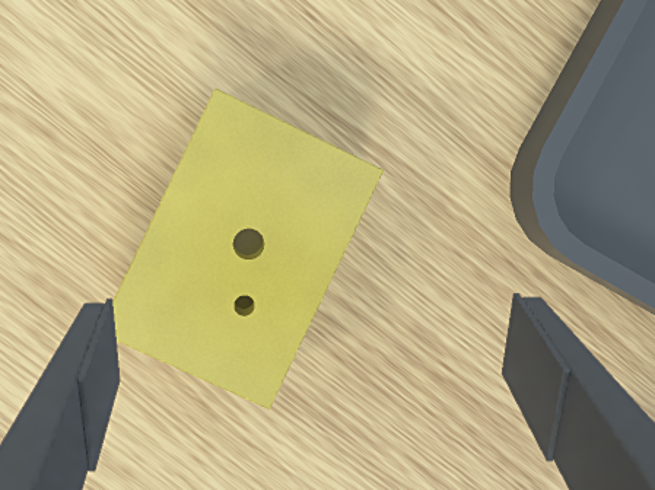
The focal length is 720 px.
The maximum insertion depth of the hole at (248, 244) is 0.5 inches.
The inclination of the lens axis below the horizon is 80°.
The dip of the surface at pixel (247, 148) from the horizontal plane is 0°.
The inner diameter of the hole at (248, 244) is 0.4 inches.
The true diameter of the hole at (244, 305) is 0.3 inches.
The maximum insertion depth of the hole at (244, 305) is 0.4 inches.
